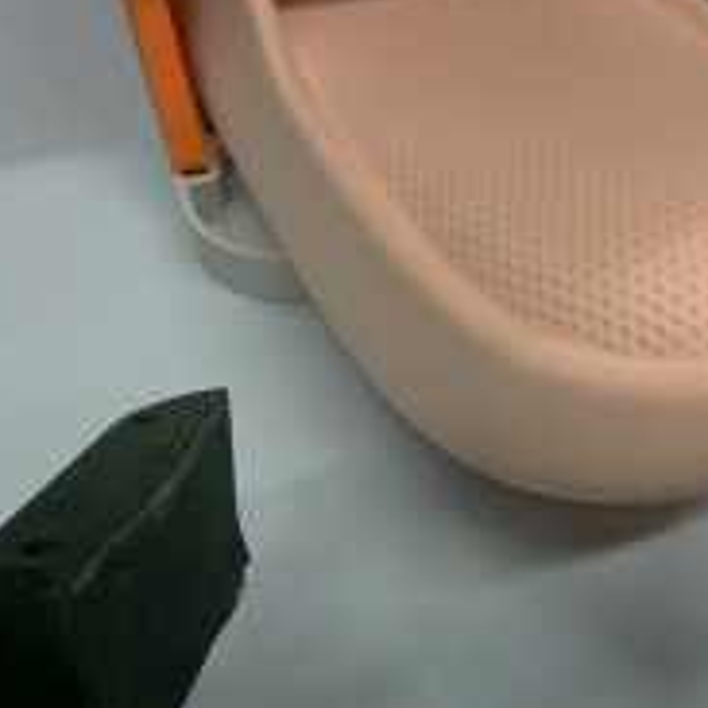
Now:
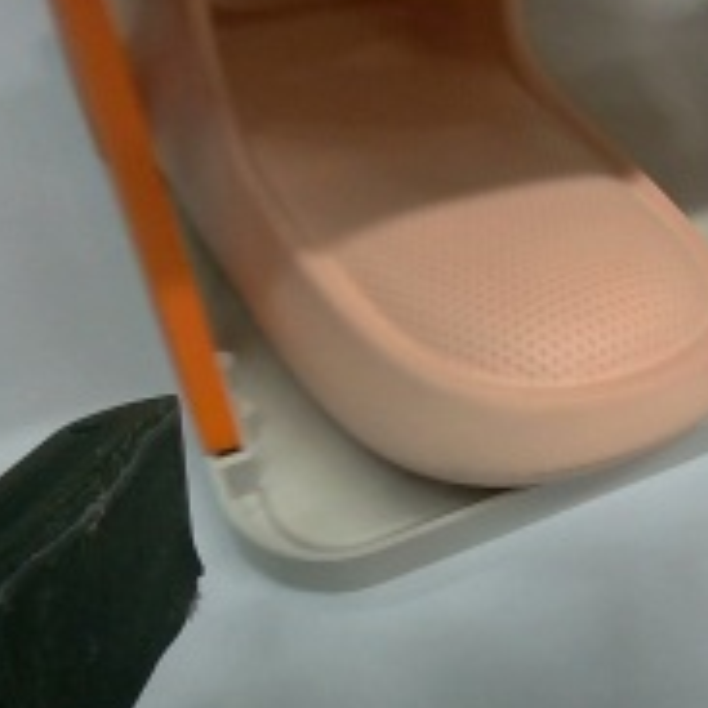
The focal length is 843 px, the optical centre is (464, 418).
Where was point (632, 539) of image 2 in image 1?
hidden
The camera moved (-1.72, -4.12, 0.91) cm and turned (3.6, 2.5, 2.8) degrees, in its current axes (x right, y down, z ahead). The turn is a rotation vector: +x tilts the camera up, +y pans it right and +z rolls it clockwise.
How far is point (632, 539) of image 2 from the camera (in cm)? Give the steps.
Same point in image 1: hidden, so can't triangulate
Depth ≈ 16.2 cm
